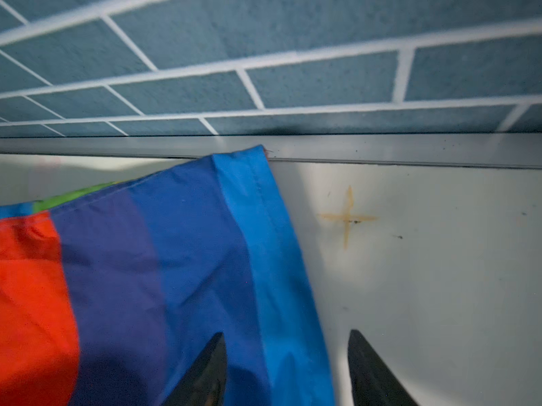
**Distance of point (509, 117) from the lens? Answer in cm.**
approximately 12 centimetres

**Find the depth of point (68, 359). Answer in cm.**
approximately 15 centimetres

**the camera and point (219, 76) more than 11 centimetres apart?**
yes

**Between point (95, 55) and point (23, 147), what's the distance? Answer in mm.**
approximately 253 millimetres

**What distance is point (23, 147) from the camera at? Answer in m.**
approximately 0.31 metres

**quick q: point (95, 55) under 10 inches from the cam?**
yes

